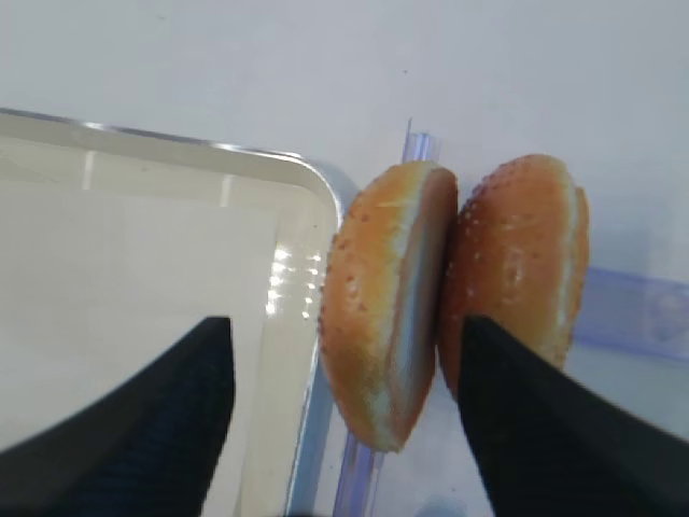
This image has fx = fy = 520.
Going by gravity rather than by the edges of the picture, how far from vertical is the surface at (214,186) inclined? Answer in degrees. 89
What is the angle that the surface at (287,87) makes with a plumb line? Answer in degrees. 90
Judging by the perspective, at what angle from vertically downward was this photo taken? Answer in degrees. 7
